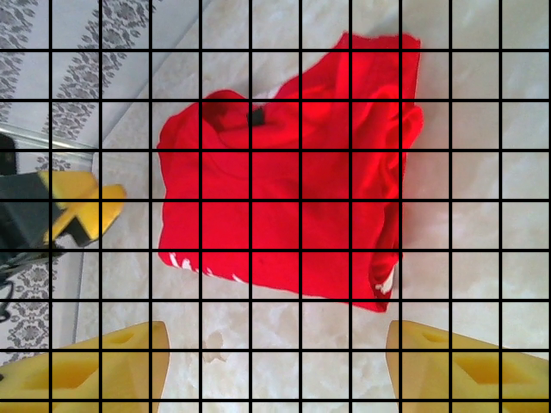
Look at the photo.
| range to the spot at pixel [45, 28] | 20.4 inches |
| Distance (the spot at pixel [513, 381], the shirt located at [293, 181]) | 6.0 inches |
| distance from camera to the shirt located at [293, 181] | 8.1 inches |
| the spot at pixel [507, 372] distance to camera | 2.7 inches |
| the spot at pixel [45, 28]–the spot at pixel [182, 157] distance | 15.9 inches |
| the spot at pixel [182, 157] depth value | 12.8 inches |
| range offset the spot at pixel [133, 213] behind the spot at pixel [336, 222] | 14.1 inches |
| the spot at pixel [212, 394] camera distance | 12.1 inches |
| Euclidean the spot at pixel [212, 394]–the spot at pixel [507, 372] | 11.6 inches |
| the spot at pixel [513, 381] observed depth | 2.6 inches |
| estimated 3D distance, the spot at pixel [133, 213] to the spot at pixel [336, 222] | 17.4 inches |
